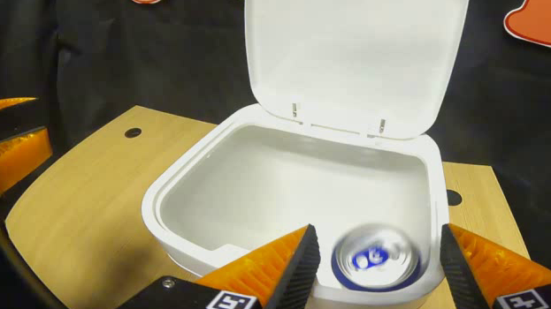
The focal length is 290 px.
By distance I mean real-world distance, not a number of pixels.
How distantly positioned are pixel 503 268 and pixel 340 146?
0.688 feet

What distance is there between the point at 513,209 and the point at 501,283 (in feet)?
2.330

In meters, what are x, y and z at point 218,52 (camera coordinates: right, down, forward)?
(-0.145, -0.249, 0.602)

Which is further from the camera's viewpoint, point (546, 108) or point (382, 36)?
point (546, 108)

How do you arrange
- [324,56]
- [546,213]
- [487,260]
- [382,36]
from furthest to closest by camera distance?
[546,213]
[324,56]
[382,36]
[487,260]

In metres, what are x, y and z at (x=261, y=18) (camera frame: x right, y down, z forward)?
(-0.022, -0.144, 0.243)

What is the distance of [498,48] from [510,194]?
1.470ft

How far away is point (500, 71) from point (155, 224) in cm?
55.7

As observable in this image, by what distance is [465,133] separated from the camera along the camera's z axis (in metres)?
0.496

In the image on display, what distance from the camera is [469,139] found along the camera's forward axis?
503 mm

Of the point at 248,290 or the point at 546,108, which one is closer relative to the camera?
the point at 248,290

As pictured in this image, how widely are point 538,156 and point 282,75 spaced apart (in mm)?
612

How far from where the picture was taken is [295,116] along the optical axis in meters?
0.293

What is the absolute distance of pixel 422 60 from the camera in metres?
0.198

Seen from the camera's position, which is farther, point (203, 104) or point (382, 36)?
point (203, 104)

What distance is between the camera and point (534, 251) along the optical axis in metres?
0.519

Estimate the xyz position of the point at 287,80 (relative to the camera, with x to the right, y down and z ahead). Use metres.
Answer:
(0.010, -0.082, 0.274)

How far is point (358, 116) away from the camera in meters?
0.260

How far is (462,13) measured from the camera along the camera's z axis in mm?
154

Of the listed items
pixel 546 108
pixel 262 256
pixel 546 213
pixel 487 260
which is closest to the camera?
pixel 487 260

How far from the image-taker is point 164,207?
21.3cm

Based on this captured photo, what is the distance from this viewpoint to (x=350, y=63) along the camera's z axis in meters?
0.231

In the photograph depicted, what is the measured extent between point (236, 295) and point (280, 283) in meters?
0.023
